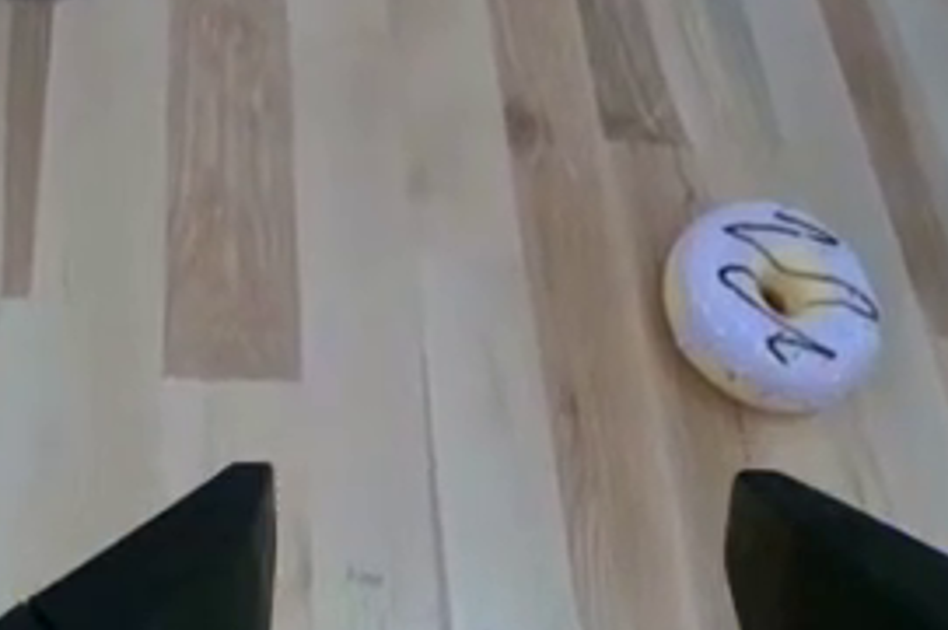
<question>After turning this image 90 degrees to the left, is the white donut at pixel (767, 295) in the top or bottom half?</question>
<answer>Top.</answer>
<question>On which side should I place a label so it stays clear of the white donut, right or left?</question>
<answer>Left.</answer>
